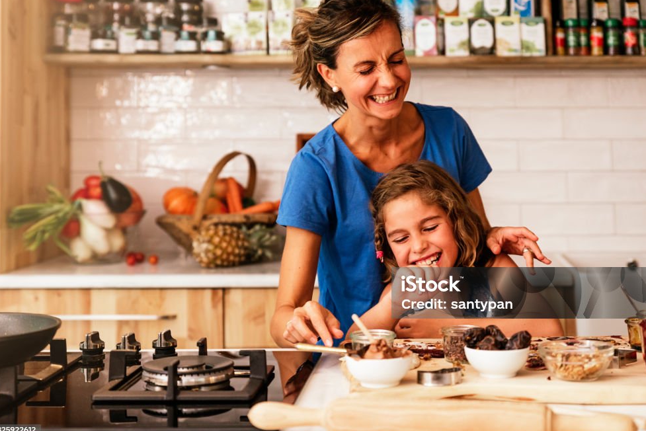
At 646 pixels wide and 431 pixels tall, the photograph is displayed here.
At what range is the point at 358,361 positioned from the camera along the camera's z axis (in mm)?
1039

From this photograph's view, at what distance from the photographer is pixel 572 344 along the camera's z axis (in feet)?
3.88

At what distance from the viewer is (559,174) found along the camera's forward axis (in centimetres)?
313

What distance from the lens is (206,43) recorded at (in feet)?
9.58

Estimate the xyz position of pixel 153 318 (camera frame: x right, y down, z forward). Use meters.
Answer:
(-0.62, 0.38, 2.52)

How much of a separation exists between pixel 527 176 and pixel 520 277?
188 cm

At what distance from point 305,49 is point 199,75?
4.91 ft

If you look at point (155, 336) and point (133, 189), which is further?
point (133, 189)

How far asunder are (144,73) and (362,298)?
1.86 m

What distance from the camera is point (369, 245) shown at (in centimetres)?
181

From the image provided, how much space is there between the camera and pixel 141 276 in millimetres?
2548

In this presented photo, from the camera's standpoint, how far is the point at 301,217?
1.71m

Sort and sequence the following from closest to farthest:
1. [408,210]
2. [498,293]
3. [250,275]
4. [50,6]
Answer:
[498,293] < [408,210] < [250,275] < [50,6]

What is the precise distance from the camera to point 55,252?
3127 mm

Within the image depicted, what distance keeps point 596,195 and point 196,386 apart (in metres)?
2.51

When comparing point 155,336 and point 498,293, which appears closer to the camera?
point 498,293

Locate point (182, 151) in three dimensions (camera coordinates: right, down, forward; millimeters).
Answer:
(-654, -300, 3191)

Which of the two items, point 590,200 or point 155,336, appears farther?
point 590,200

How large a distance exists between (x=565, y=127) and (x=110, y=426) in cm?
267

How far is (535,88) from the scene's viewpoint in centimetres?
313

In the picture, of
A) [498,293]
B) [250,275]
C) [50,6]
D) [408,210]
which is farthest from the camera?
[50,6]

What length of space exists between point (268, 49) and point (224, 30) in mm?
218

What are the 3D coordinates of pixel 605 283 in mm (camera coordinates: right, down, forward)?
(551, 134, 1338)
